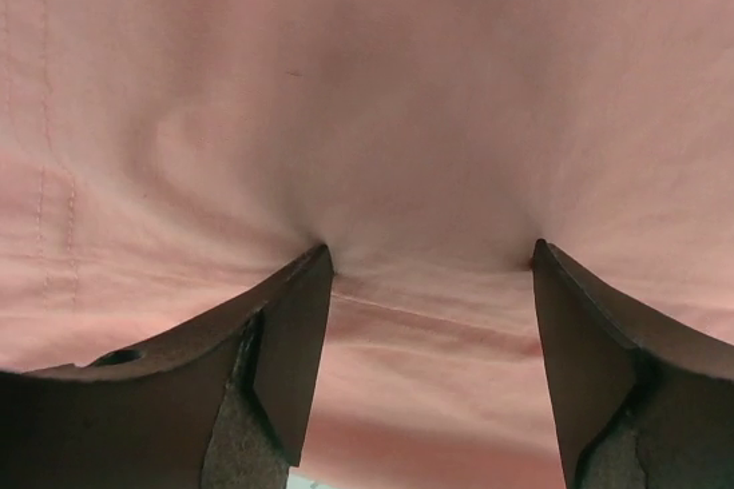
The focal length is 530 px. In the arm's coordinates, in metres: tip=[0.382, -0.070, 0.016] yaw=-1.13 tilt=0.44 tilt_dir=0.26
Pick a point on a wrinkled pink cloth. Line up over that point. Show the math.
Wrinkled pink cloth: pixel (425, 71)
Spot straight below the gripper: (428, 253)
Gap right in the image: about 0.001 m
Gap up in the image: about 0.053 m
Image right, in the arm's axes = (cos(yaw), sin(yaw)) = (cos(-1.13), sin(-1.13)) = (0.427, -0.904)
Image up, in the arm's axes = (-sin(yaw), cos(yaw)) = (0.904, 0.427)
Move = gap right * image right + gap up * image up = 0.001 * (0.427, -0.904) + 0.053 * (0.904, 0.427) = (0.048, 0.022) m
Goal = tip + move = (0.382, -0.070) + (0.048, 0.022) = (0.430, -0.048) m
Distance to move = sqrt(0.048^2 + 0.022^2) = 0.053 m
Lined up before moving (within 0.02 m)? 0.053 >= 0.02, so no
